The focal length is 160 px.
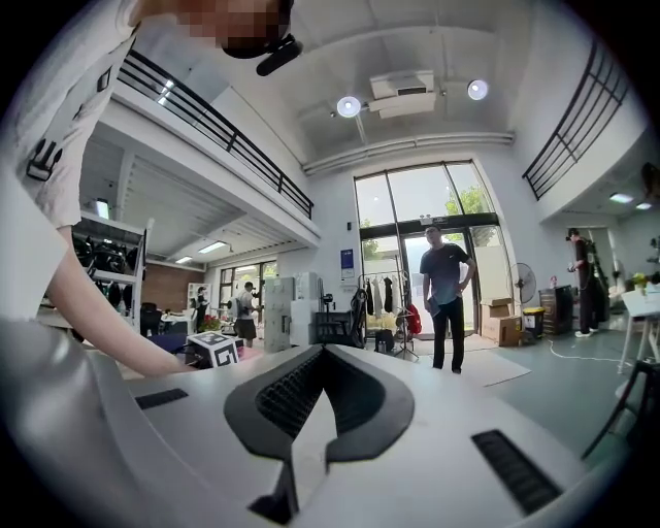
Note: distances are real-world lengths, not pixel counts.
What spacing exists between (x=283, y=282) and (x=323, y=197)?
268.5 centimetres

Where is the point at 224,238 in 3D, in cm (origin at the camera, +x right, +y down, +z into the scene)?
(-272.6, -85.8, 380.5)

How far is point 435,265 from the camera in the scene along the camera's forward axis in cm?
159.0

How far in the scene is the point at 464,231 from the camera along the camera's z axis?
9.629ft

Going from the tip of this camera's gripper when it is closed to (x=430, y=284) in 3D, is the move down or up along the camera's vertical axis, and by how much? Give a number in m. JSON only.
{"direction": "down", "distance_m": 0.126}

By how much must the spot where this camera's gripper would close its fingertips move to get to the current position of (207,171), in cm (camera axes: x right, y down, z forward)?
(-138.9, -123.7, 132.5)

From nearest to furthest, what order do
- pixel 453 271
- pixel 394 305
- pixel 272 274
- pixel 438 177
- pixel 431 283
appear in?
pixel 453 271, pixel 431 283, pixel 394 305, pixel 438 177, pixel 272 274

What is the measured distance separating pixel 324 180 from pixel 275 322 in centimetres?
431.5

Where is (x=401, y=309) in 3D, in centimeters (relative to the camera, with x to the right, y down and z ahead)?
(129.6, 66.7, 240.4)

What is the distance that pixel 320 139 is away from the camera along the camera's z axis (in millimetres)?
4111

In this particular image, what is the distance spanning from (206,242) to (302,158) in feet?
12.159

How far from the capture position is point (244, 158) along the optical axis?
7.134 ft

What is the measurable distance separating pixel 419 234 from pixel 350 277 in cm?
202.1

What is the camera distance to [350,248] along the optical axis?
3785mm

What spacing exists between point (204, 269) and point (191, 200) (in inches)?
188.56

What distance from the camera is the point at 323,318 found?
3.475m

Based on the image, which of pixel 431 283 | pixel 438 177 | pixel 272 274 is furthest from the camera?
pixel 272 274

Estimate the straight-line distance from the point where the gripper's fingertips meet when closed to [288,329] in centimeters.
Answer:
384.1

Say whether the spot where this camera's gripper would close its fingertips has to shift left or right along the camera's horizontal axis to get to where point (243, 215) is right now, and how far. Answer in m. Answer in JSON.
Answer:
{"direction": "left", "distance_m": 1.416}

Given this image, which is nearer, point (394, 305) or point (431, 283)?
point (431, 283)

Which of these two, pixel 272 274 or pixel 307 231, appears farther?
pixel 272 274

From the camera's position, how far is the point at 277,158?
10.593ft

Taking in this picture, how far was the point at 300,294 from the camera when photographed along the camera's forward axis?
370.9 cm

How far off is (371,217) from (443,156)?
9.351ft

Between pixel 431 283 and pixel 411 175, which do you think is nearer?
pixel 431 283

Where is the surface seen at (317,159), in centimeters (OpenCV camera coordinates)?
(-22.8, -364.5, 449.6)

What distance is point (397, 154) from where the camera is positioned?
11.845 ft
